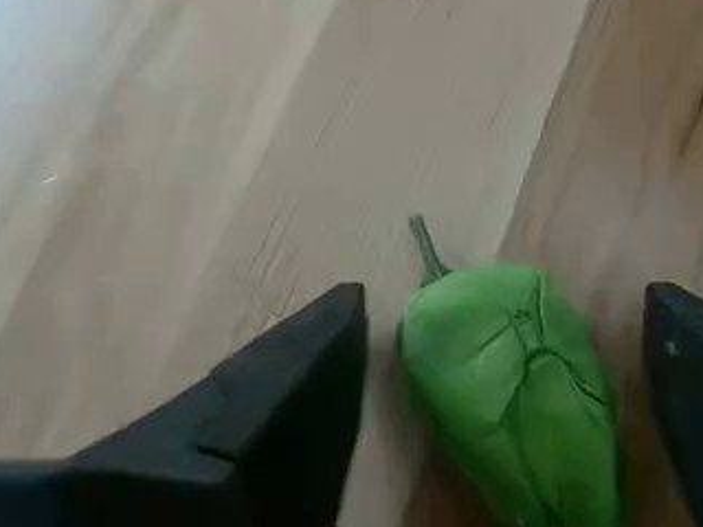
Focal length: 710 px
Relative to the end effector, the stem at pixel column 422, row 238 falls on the left.
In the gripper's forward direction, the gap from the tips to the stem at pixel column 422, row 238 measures 1 centimeter.
